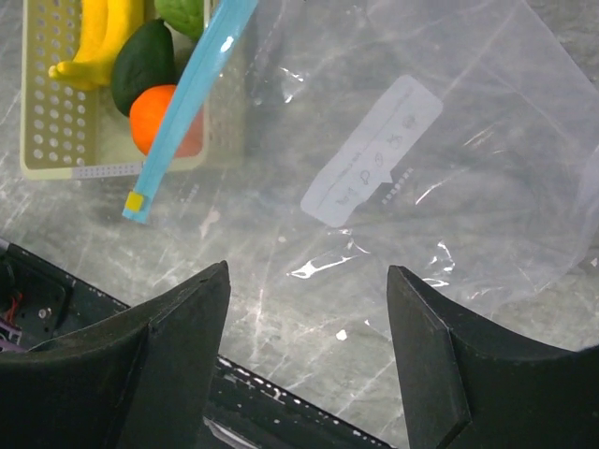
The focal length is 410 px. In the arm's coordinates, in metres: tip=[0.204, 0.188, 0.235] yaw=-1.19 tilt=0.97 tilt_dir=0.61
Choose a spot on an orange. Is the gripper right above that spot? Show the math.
Orange: pixel (149, 107)
Where the gripper would land: (398, 259)
Offset right in the image ≈ -0.207 m
Offset up in the image ≈ 0.136 m
Image right, in the arm's axes = (cos(yaw), sin(yaw)) = (cos(-1.19), sin(-1.19)) = (0.372, -0.928)
Image up, in the arm's axes = (-sin(yaw), cos(yaw)) = (0.928, 0.372)
Move = offset right × image right + offset up × image up = -0.207 × (0.372, -0.928) + 0.136 × (0.928, 0.372) = (0.049, 0.243) m
New position = tip + move = (0.204, 0.188) + (0.049, 0.243) = (0.253, 0.431) m
Length of the move = √(0.049² + 0.243²) = 0.248 m
Lined up (within 0.02 m)? 0.248 ≥ 0.02, so no
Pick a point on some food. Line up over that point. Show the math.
Food: pixel (143, 69)
Where the gripper would land: (398, 259)
Offset right in the image ≈ -0.230 m
Offset up in the image ≈ 0.181 m
Image right, in the arm's axes = (cos(yaw), sin(yaw)) = (cos(-1.19), sin(-1.19)) = (0.372, -0.928)
Image up, in the arm's axes = (-sin(yaw), cos(yaw)) = (0.928, 0.372)
Move = offset right × image right + offset up × image up = -0.230 × (0.372, -0.928) + 0.181 × (0.928, 0.372) = (0.082, 0.281) m
New position = tip + move = (0.204, 0.188) + (0.082, 0.281) = (0.286, 0.469) m
Length of the move = √(0.082² + 0.281²) = 0.293 m
Already lined up (within 0.02 m)? 0.293 ≥ 0.02, so no
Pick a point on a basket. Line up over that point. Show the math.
Basket: pixel (78, 145)
Where the gripper would land: (398, 259)
Offset right in the image ≈ -0.343 m
Offset up in the image ≈ 0.123 m
Image right, in the arm's axes = (cos(yaw), sin(yaw)) = (cos(-1.19), sin(-1.19)) = (0.372, -0.928)
Image up, in the arm's axes = (-sin(yaw), cos(yaw)) = (0.928, 0.372)
Move = offset right × image right + offset up × image up = -0.343 × (0.372, -0.928) + 0.123 × (0.928, 0.372) = (-0.013, 0.364) m
New position = tip + move = (0.204, 0.188) + (-0.013, 0.364) = (0.191, 0.552) m
Length of the move = √((-0.013)² + 0.364²) = 0.364 m
Already lined up (within 0.02 m)? 0.364 ≥ 0.02, so no
